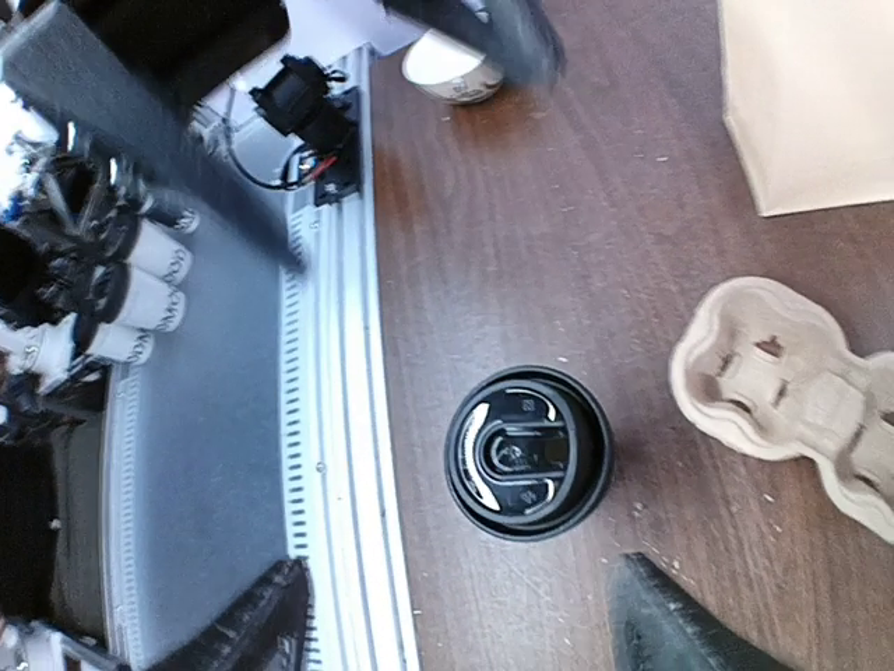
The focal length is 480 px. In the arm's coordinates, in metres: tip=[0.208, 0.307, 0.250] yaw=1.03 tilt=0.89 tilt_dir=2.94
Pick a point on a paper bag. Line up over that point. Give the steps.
Paper bag: pixel (808, 63)
Going straight down, the gripper lands at: (593, 537)
Error right in the picture ≈ 0.176 m
Error up in the picture ≈ 0.213 m
Picture right, in the arm's axes = (cos(yaw), sin(yaw)) = (cos(1.03), sin(1.03)) = (0.515, 0.857)
Picture up, in the arm's axes = (-sin(yaw), cos(yaw)) = (-0.857, 0.515)
Move = error right * picture right + error up * picture up = 0.176 * (0.515, 0.857) + 0.213 * (-0.857, 0.515) = (-0.092, 0.261) m
Goal = tip + move = (0.208, 0.307) + (-0.092, 0.261) = (0.116, 0.568) m
Distance to move = sqrt((-0.092)^2 + 0.261^2) = 0.277 m
Lined up to begin with (within 0.02 m)? 0.277 >= 0.02, so no
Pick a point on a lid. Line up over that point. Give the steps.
Lid: pixel (528, 453)
Going straight down, the gripper lands at: (593, 537)
Error right in the picture ≈ -0.013 m
Error up in the picture ≈ 0.046 m
Picture right, in the arm's axes = (cos(yaw), sin(yaw)) = (cos(1.03), sin(1.03)) = (0.515, 0.857)
Picture up, in the arm's axes = (-sin(yaw), cos(yaw)) = (-0.857, 0.515)
Move = error right * picture right + error up * picture up = -0.013 * (0.515, 0.857) + 0.046 * (-0.857, 0.515) = (-0.046, 0.013) m
Goal = tip + move = (0.208, 0.307) + (-0.046, 0.013) = (0.162, 0.320) m
Distance to move = sqrt((-0.046)^2 + 0.013^2) = 0.048 m
Lined up to begin with (within 0.02 m)? 0.048 >= 0.02, so no
